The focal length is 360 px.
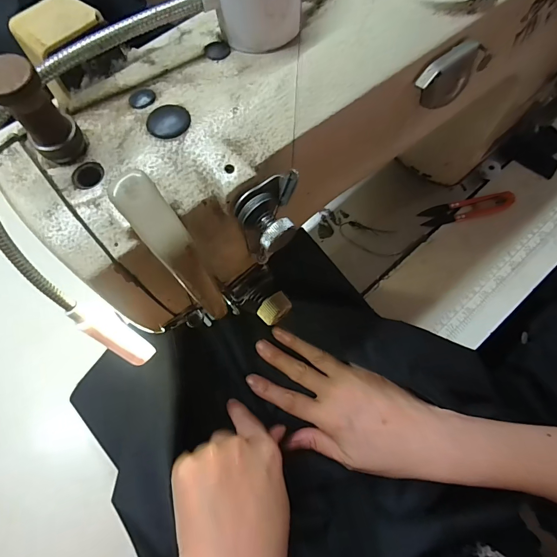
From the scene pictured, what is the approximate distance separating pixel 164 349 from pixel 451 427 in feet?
0.731

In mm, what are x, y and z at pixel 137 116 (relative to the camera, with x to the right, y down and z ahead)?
(-54, -62, 138)

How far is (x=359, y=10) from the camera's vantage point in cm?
15.8

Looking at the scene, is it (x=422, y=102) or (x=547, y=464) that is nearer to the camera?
(x=422, y=102)

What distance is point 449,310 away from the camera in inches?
14.14

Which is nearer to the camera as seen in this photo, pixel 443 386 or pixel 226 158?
pixel 226 158

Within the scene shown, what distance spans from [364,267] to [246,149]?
257 millimetres

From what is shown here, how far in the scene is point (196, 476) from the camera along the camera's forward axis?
0.211m

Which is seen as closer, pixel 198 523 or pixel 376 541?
pixel 198 523

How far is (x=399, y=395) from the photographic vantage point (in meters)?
0.292

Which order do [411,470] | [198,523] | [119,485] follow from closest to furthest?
1. [198,523]
2. [119,485]
3. [411,470]

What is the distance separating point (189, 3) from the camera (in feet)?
0.442

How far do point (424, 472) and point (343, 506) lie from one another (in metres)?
0.069

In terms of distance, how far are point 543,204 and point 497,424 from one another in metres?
0.257

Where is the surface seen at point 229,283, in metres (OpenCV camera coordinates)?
(-0.027, 0.003, 0.195)

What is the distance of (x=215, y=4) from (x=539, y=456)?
0.336 metres

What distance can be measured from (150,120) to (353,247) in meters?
0.276

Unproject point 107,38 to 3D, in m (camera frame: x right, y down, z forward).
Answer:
(-0.062, -0.087, 0.130)

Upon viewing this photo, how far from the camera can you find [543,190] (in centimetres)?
39.8

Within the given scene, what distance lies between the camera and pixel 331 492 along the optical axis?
288mm

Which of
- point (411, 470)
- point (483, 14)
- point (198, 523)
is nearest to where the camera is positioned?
point (483, 14)

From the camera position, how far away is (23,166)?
0.426 feet

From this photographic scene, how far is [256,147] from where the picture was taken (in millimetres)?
139
